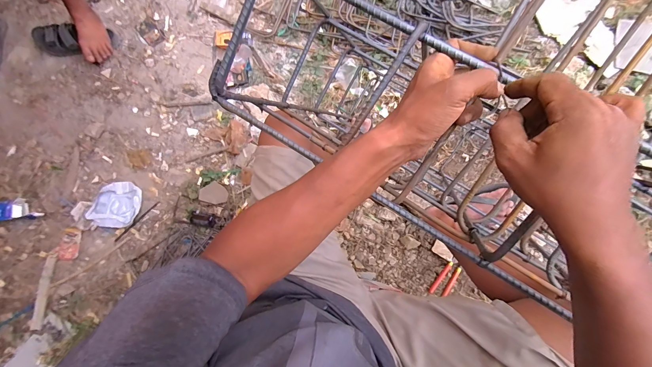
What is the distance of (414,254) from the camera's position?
0.944 m

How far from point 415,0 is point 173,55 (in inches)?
39.49

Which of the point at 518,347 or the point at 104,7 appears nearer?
the point at 518,347

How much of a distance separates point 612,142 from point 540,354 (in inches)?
14.84

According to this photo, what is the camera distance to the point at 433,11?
3.550 ft

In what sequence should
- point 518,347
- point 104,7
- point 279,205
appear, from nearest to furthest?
point 279,205, point 518,347, point 104,7

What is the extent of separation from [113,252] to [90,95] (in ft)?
1.973

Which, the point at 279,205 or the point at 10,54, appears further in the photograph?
the point at 10,54

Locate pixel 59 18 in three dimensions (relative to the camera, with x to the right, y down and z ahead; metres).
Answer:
(-1.079, -0.670, 1.130)

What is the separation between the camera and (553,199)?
0.211 metres

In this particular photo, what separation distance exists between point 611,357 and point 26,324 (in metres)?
1.368

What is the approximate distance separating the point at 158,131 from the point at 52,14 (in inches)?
26.61

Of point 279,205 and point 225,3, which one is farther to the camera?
point 225,3

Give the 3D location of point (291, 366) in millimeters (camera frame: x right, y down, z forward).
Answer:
(-31, 168, 255)

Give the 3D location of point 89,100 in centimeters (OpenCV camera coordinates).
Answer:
(-88.6, -31.2, 104.4)

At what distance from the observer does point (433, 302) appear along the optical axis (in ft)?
1.770

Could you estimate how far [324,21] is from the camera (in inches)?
19.63

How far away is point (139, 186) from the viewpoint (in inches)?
39.22

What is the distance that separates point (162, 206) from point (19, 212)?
424 millimetres

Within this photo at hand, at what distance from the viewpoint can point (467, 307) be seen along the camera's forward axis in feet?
1.643

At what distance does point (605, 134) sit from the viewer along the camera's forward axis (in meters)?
0.193

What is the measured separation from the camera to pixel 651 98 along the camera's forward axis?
1.028 meters

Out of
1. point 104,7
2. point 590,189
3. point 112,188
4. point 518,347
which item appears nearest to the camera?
point 590,189
